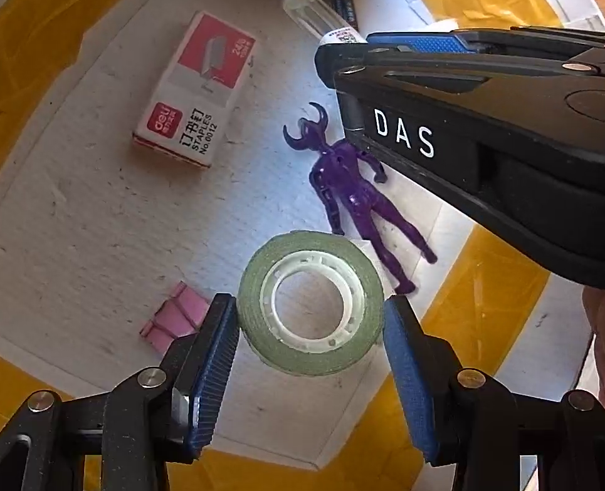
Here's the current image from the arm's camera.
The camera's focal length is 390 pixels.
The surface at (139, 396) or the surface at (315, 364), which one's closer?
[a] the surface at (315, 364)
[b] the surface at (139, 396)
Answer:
[b] the surface at (139, 396)
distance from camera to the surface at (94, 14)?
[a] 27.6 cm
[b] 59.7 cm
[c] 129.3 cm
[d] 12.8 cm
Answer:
[d] 12.8 cm
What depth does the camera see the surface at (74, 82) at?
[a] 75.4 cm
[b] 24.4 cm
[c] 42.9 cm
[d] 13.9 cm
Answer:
[d] 13.9 cm
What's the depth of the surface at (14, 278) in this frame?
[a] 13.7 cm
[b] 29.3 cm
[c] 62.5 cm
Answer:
[a] 13.7 cm
